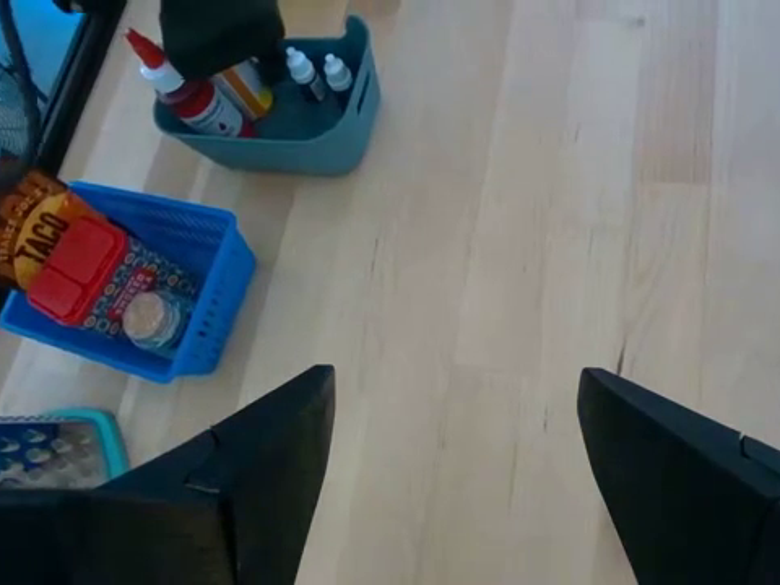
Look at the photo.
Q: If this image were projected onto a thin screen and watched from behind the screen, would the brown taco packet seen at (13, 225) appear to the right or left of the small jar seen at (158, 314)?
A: Right.
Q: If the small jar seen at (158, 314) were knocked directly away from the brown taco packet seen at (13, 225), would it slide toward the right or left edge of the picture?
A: Right.
